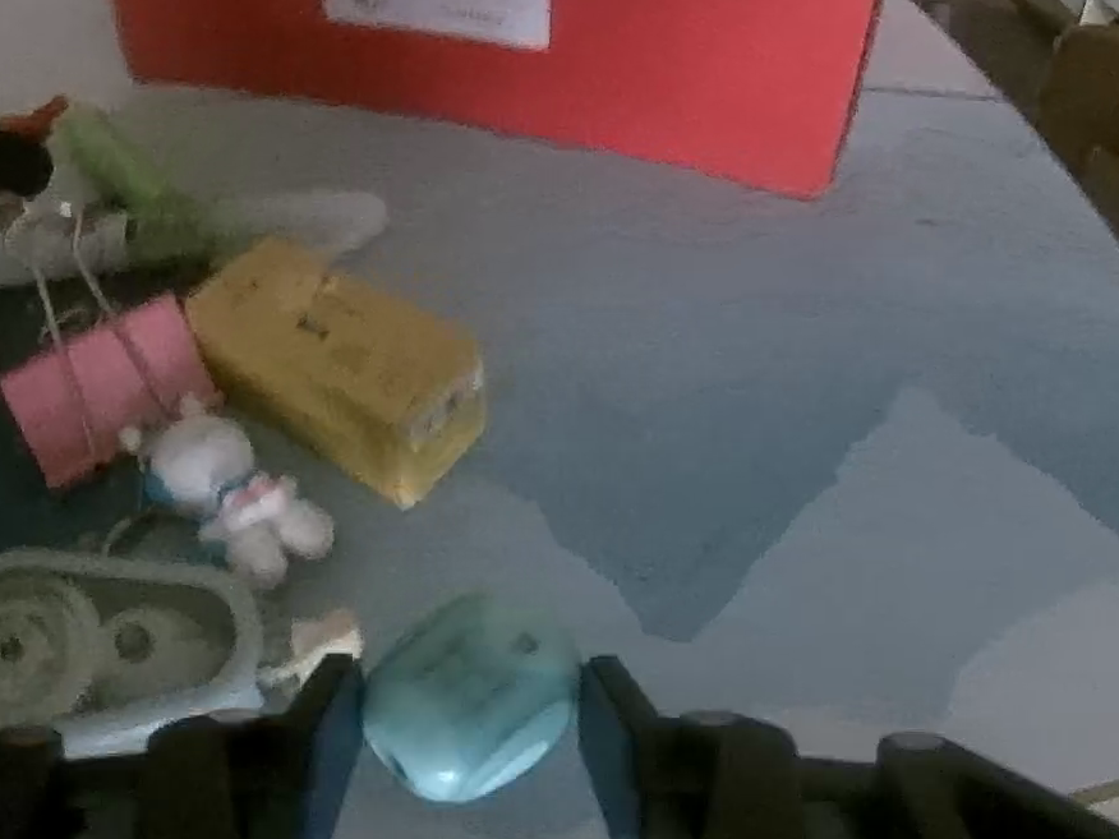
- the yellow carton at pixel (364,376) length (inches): 3
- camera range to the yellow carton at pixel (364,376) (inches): 8
